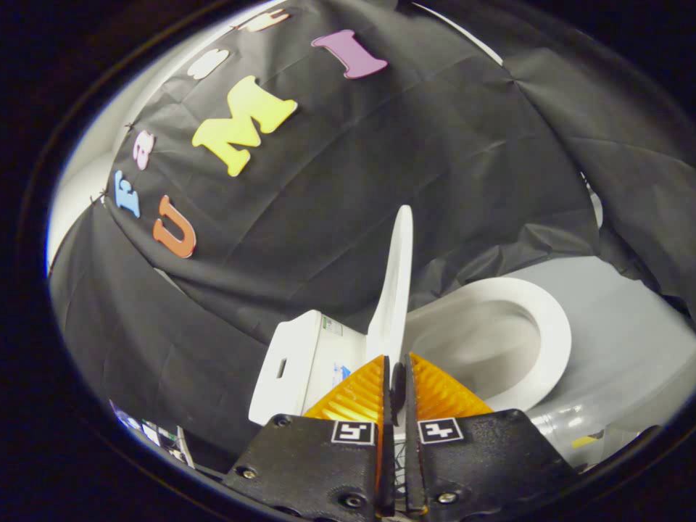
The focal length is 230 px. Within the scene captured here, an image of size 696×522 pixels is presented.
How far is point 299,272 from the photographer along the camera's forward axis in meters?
1.163

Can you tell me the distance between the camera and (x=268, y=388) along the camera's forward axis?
45.1 cm

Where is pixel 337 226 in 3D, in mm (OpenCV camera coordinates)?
(-47, -165, 978)

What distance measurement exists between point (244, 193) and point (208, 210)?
0.243m

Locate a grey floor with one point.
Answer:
(623, 327)

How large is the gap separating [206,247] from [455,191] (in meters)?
1.240

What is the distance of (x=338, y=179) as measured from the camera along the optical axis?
841 mm

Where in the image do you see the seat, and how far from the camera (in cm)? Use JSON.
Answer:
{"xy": [549, 327], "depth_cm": 27.2}

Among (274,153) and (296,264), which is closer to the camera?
(274,153)

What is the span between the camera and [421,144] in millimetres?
723

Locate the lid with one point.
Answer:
(393, 283)

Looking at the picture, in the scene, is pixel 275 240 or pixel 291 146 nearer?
pixel 291 146

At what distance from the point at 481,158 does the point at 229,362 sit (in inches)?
70.92

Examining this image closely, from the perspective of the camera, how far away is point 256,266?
1.152m

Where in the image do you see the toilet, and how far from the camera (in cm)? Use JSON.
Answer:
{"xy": [311, 354], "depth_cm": 49.1}

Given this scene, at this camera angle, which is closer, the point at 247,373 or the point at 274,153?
the point at 274,153

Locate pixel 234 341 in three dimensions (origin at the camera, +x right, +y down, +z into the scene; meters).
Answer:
(-0.764, 0.576, 1.295)

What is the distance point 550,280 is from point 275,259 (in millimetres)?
1232

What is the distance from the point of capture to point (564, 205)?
59.7cm

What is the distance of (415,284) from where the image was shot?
1167 mm

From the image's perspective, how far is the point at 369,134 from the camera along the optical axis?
2.353 feet
